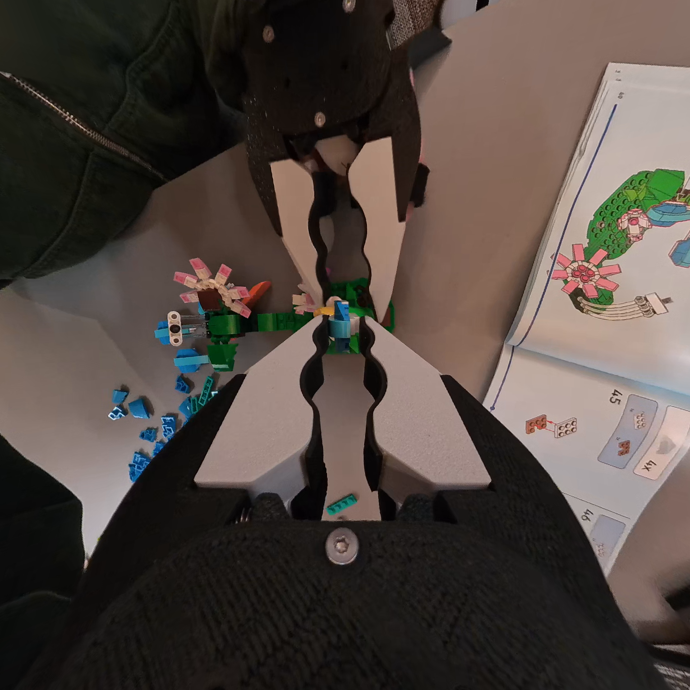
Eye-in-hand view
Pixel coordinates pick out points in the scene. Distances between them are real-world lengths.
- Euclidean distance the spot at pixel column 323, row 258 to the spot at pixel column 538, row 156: 17.4 cm
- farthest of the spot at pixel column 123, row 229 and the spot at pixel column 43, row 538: the spot at pixel column 123, row 229
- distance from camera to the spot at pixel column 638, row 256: 19.2 cm
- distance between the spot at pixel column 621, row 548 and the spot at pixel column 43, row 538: 39.5 cm
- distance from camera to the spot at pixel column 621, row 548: 21.8 cm
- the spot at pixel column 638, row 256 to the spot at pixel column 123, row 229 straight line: 45.2 cm
